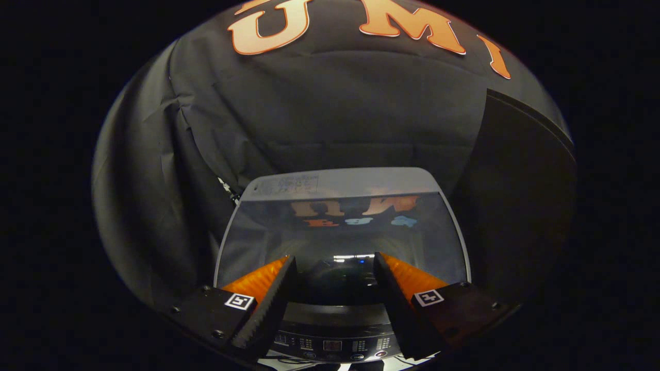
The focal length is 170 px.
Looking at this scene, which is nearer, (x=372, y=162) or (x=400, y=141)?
(x=400, y=141)

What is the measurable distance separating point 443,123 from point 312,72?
0.475 metres

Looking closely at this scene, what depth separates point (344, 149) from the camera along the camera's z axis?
587 millimetres

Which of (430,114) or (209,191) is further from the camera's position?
(209,191)

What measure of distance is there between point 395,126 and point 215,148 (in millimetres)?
701

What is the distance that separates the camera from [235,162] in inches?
25.23

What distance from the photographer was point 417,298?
2.55 inches

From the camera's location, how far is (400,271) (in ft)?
0.361

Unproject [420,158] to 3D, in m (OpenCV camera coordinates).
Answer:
(0.327, -0.146, 0.577)

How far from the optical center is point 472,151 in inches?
19.96

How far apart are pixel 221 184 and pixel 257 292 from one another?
0.749 metres

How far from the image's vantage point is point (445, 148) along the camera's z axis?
20.66 inches

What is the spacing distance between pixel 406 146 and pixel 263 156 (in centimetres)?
56.0

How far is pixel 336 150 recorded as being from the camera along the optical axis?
0.592 meters

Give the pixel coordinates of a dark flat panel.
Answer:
(521,206)

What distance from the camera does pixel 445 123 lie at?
45.5 centimetres

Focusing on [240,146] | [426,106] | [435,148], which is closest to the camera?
[426,106]

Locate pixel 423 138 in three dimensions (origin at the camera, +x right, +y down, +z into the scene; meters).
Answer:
(0.312, -0.219, 0.513)
